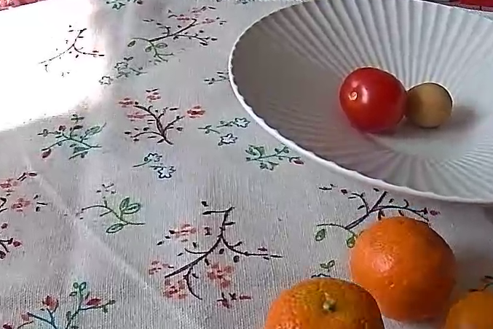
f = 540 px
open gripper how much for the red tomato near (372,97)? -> Maybe 35 millimeters.
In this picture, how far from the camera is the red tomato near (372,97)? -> Around 276 millimeters.
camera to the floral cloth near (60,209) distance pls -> Approximately 242 millimeters.
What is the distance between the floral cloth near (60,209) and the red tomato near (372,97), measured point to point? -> I'd say 168 millimeters.
